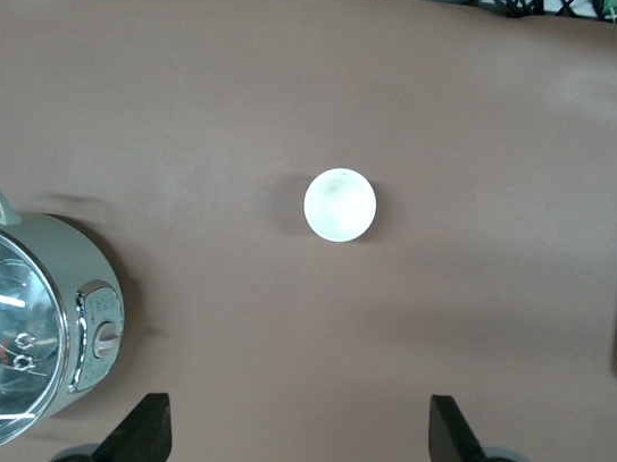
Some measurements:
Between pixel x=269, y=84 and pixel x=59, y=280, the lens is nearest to pixel x=59, y=280.
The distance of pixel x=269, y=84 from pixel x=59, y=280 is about 32.6 centimeters.
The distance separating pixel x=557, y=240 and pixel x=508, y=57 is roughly 23.5 centimeters.
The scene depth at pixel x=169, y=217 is 56.6 centimeters.
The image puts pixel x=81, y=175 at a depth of 57.1 centimeters.
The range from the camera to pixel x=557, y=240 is 53.9 centimeters.
